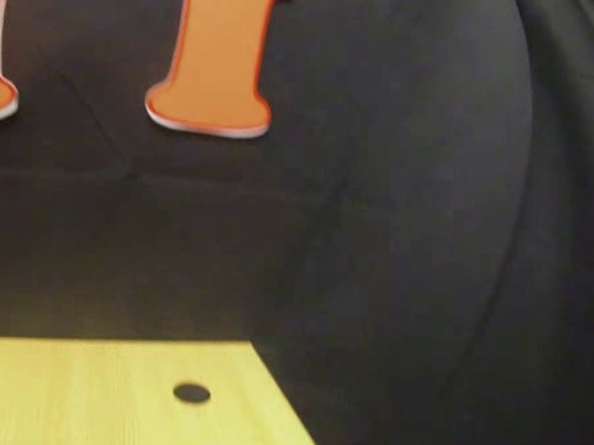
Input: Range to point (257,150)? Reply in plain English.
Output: In this image, the depth of point (257,150) is roughly 59.9 cm.
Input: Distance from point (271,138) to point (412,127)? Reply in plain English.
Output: From point (412,127) to point (271,138) it is 28.1 cm.
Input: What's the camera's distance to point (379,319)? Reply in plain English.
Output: The camera sees point (379,319) at a depth of 78.5 cm.
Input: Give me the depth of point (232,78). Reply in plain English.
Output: From where the picture was taken, point (232,78) is about 54.8 cm away.
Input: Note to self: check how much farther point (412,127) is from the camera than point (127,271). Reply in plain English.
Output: Relative to the camera, point (412,127) is deeper than point (127,271) by 15.5 cm.
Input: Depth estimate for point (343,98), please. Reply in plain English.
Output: The estimated depth of point (343,98) from the camera is 64.4 cm.
